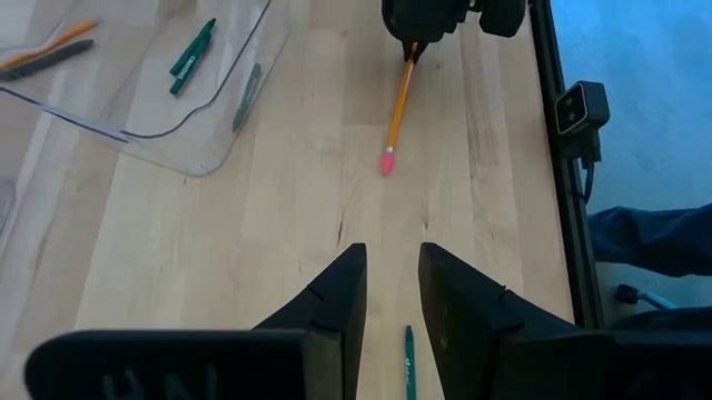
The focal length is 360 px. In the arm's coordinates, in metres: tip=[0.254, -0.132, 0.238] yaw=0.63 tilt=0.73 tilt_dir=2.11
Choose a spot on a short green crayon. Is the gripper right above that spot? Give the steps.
Short green crayon: at (408, 361)
Going straight down, the gripper lands at: (349, 320)
Offset right in the image ≈ 0.055 m
Offset up in the image ≈ -0.036 m
Image right, in the arm's axes = (cos(yaw), sin(yaw)) = (cos(0.63), sin(0.63)) = (0.808, 0.589)
Image up, in the arm's axes = (-sin(yaw), cos(yaw)) = (-0.589, 0.808)
Move = offset right * image right + offset up * image up = 0.055 * (0.808, 0.589) + (-0.036) * (-0.589, 0.808) = (0.066, 0.003) m
Goal = tip + move = (0.254, -0.132) + (0.066, 0.003) = (0.320, -0.129) m
Length of the move = sqrt(0.066^2 + 0.003^2) = 0.066 m
Lined up (within 0.02 m)? 0.066 >= 0.02, so no
